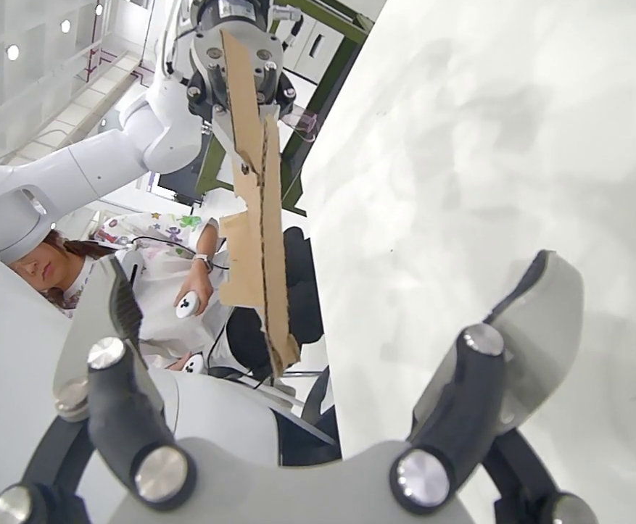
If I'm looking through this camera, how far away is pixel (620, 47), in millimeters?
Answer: Maybe 211mm.
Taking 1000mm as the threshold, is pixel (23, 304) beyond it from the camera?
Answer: No.
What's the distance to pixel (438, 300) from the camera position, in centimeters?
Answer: Roughly 32.3cm from the viewpoint.
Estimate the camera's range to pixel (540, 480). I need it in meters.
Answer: 0.077m.
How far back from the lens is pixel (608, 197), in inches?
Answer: Around 8.1in.
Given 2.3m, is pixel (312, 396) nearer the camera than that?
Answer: Yes.
